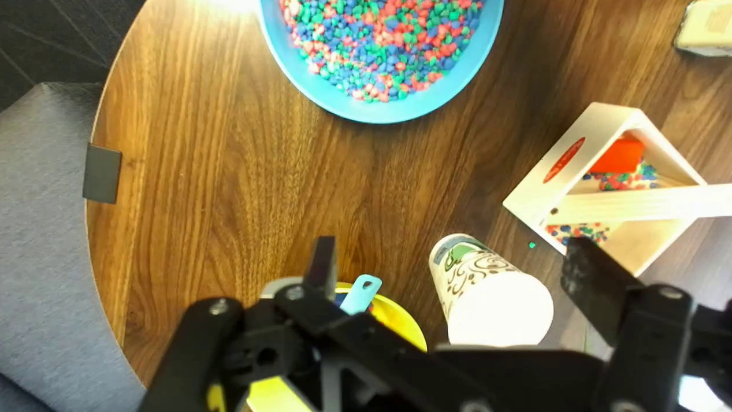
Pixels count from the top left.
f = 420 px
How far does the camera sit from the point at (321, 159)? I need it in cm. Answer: 39.8 cm.
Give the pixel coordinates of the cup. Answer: (486, 299)
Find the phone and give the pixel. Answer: I can't see the phone here.
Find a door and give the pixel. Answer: No door in view, so I can't say.
